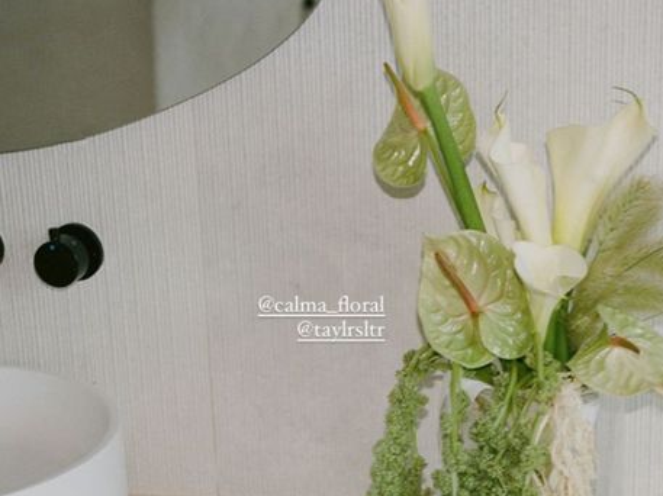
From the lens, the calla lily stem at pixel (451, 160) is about 6.0 feet away.
